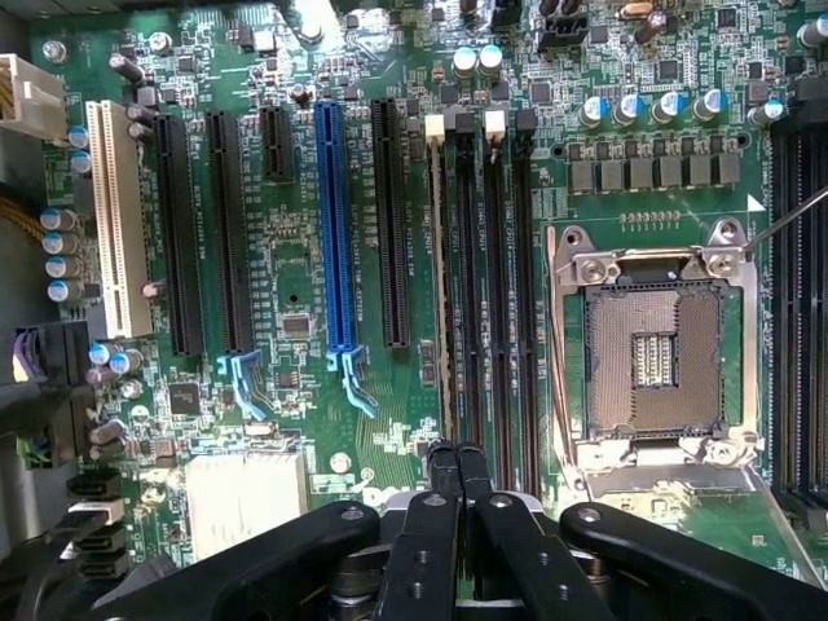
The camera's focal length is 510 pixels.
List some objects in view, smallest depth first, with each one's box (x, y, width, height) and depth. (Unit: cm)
1. white cable connector: [0, 54, 67, 90]; 18.1 cm
2. green computer motherboard: [32, 0, 796, 582]; 18.8 cm
3. black cable connector: [14, 510, 96, 111]; 19.0 cm

